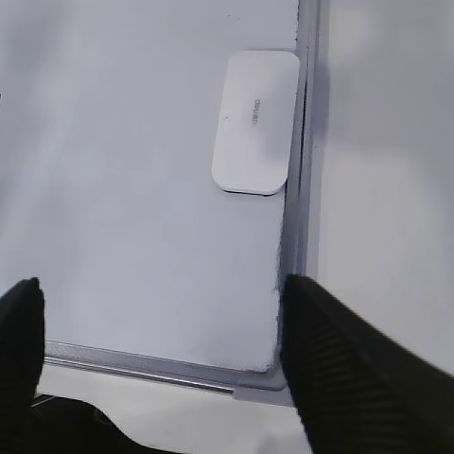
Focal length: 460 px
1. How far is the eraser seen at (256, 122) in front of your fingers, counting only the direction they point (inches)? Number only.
11.0
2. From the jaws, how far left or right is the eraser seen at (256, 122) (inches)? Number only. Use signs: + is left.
-3.4
